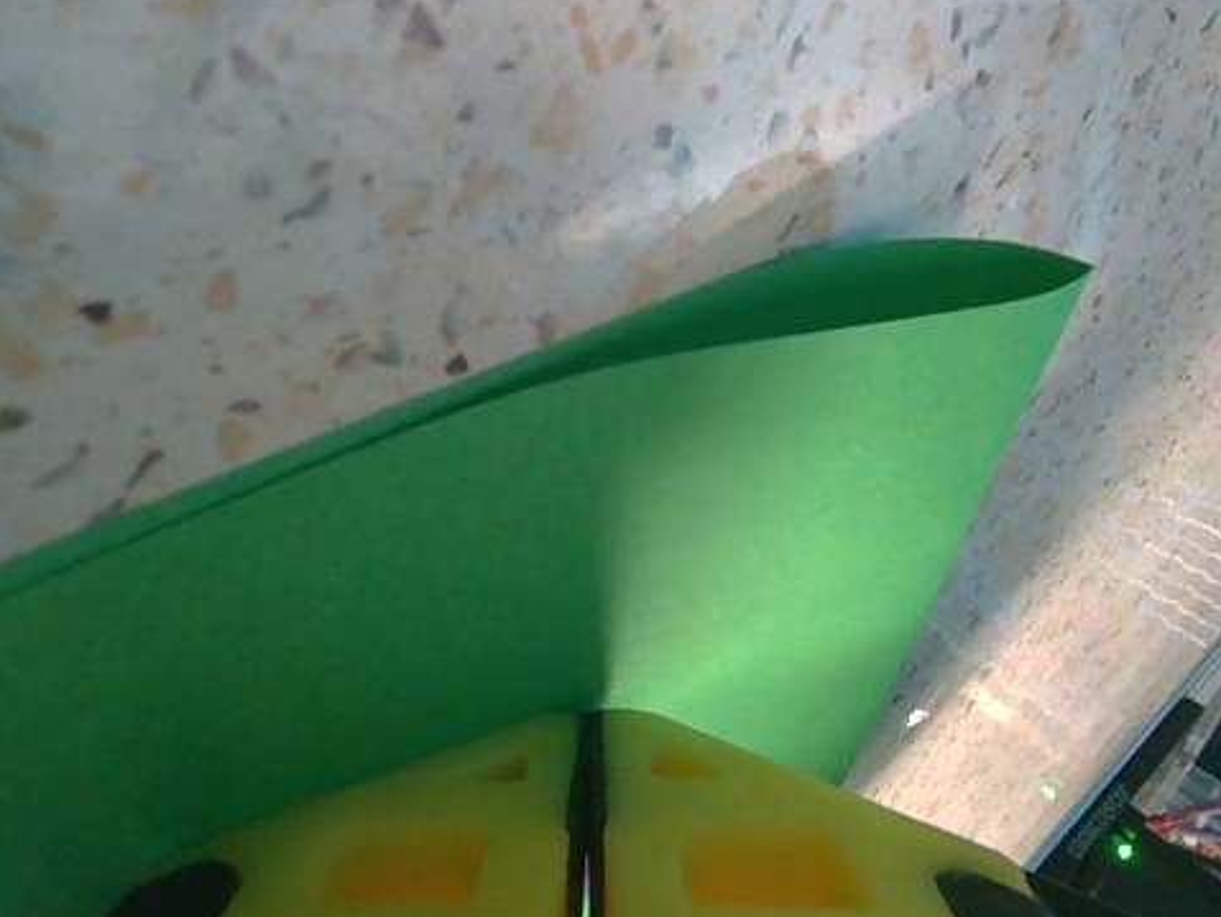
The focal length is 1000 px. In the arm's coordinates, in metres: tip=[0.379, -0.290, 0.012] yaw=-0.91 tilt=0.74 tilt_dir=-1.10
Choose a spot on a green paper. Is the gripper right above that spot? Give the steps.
Green paper: at (690, 512)
Where the gripper would land: (571, 748)
Error right in the picture ~ 0.010 m
Error up in the picture ~ 0.026 m
Picture right, in the arm's axes = (cos(yaw), sin(yaw)) = (cos(-0.91), sin(-0.91)) = (0.614, -0.790)
Picture up, in the arm's axes = (-sin(yaw), cos(yaw)) = (0.790, 0.614)
Move = error right * picture right + error up * picture up = 0.010 * (0.614, -0.790) + 0.026 * (0.790, 0.614) = (0.027, 0.008) m
New position = tip + move = (0.379, -0.290) + (0.027, 0.008) = (0.406, -0.282) m
Length of the move = sqrt(0.027**2 + 0.008**2) = 0.028 m
Lined up (within 0.02 m)? 0.028 >= 0.02, so no
